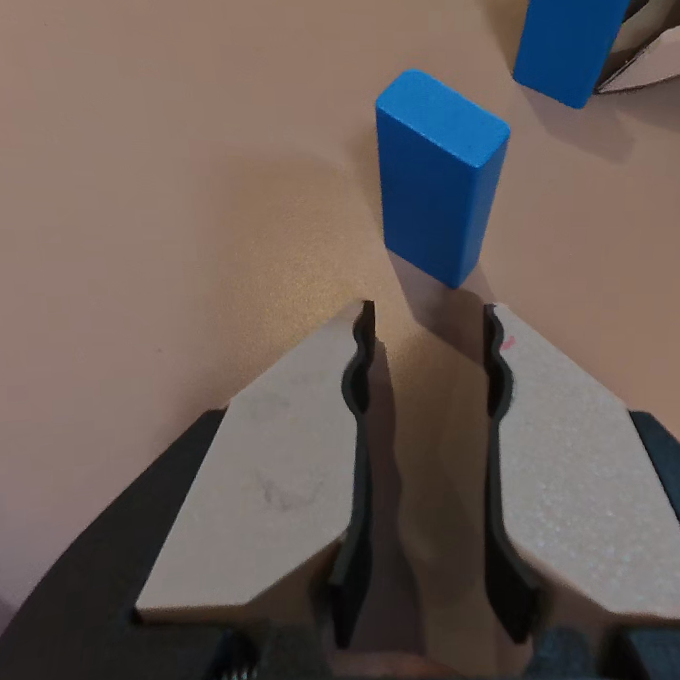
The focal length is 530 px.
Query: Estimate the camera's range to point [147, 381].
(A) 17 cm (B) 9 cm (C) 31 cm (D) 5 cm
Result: A
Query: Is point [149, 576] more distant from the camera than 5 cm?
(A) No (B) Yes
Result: B
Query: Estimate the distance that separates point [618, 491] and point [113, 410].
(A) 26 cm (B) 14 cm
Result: B
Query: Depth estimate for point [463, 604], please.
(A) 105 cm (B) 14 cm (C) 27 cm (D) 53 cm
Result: B
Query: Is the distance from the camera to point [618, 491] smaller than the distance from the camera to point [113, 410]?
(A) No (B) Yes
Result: B
